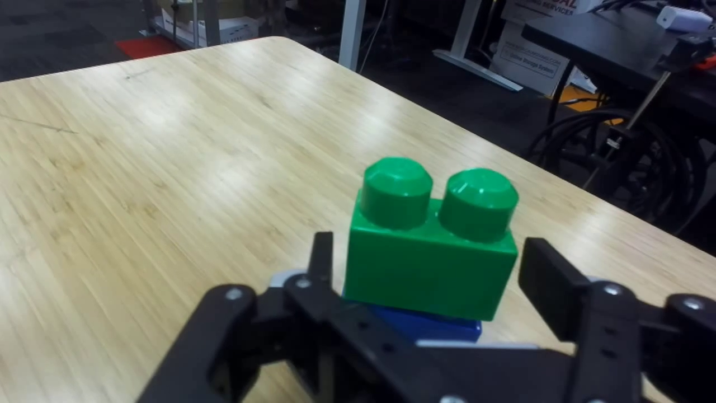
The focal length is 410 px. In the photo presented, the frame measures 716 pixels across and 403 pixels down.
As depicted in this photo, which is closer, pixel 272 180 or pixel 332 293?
pixel 332 293

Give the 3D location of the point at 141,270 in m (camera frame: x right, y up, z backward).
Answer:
(-0.114, -0.035, -0.217)

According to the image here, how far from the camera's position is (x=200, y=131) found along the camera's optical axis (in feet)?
1.071

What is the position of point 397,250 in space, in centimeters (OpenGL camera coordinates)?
(1.4, -1.6, -14.2)

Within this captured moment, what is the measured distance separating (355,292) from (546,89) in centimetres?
258.1

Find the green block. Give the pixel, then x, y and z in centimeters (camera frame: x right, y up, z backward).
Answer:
[430,271], at (2.6, -2.4, -14.4)

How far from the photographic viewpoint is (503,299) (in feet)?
0.767

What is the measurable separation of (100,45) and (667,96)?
2.441m

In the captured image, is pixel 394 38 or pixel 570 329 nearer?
pixel 570 329

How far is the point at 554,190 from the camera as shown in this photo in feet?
1.090

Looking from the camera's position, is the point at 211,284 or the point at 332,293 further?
the point at 211,284

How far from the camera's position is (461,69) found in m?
2.563

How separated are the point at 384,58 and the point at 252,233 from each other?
247.6 cm

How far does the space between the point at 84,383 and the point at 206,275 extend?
0.070m

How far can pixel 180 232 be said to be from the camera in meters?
0.242

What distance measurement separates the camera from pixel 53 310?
0.193 meters

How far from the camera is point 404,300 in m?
0.148

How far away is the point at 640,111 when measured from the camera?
407 mm
